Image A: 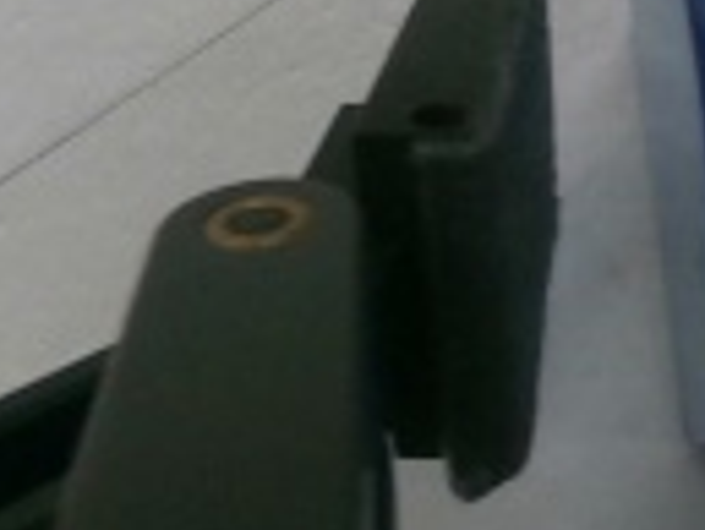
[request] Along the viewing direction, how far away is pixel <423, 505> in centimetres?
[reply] 13.4
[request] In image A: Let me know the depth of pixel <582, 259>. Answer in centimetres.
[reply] 13.4
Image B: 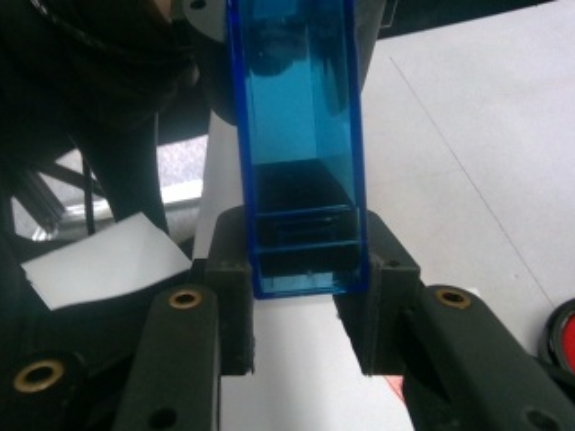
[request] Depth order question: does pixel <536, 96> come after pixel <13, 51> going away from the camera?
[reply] Yes.
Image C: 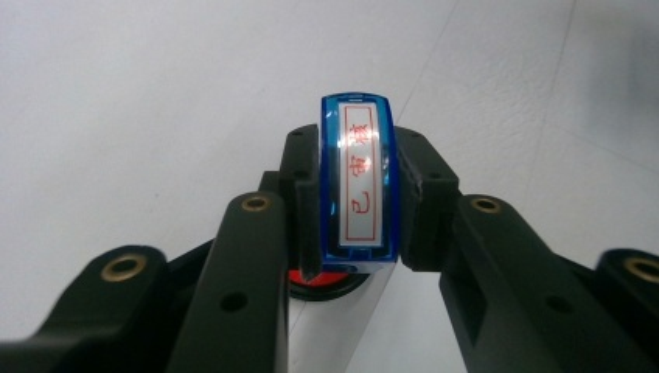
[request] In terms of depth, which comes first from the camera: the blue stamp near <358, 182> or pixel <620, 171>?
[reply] blue stamp near <358, 182>
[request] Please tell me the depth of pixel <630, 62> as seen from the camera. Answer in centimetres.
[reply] 27.1
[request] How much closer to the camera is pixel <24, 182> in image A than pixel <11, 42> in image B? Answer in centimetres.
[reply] 12.3
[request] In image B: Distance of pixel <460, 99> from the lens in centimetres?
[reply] 34.8
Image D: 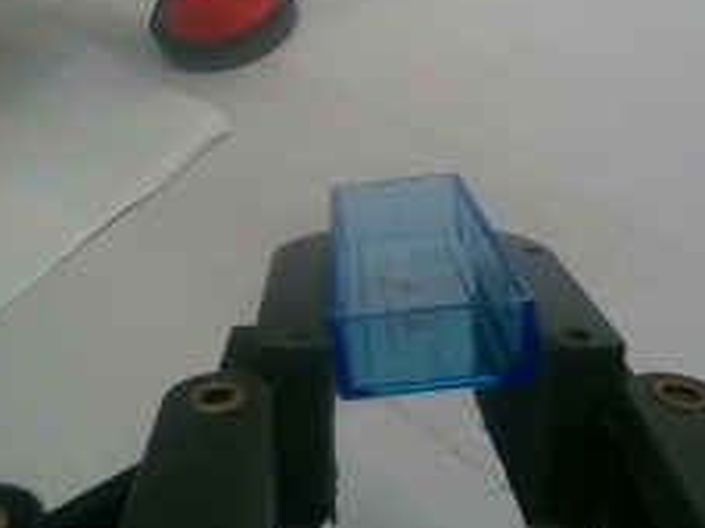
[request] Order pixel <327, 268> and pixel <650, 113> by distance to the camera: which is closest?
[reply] pixel <327, 268>
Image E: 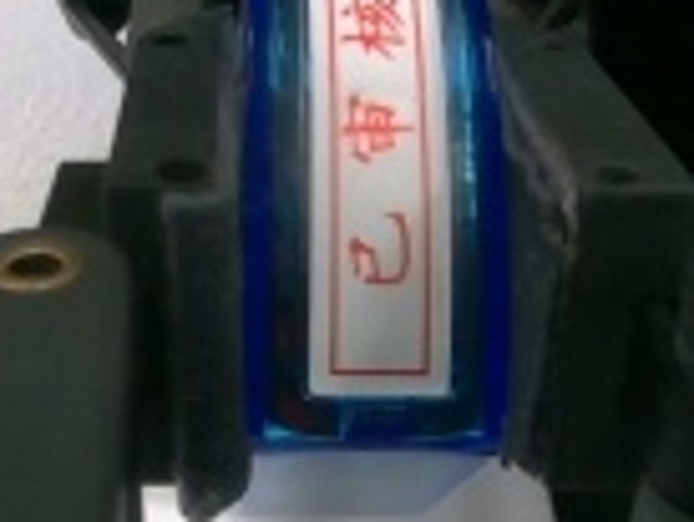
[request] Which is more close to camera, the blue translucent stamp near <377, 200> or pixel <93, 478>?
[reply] pixel <93, 478>
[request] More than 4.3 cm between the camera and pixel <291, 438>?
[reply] Yes.
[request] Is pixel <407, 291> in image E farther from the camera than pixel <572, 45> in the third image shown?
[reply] No.
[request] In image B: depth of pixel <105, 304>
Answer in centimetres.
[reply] 26.6
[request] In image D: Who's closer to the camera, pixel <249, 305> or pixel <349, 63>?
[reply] pixel <249, 305>
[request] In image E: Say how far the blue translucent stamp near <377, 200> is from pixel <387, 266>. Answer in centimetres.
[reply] 0.6
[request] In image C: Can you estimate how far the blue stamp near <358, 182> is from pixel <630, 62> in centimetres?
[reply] 30.8
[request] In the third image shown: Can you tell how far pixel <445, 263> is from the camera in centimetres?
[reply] 8.7
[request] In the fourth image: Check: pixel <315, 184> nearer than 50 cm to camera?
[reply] Yes.
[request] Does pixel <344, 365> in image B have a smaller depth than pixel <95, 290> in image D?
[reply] Yes.
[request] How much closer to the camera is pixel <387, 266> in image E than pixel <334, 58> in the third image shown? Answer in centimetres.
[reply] 13.9
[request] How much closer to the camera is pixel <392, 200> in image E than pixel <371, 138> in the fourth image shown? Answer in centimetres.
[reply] 16.1
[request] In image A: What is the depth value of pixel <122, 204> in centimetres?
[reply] 14.5
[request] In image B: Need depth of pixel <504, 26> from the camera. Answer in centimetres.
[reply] 42.4
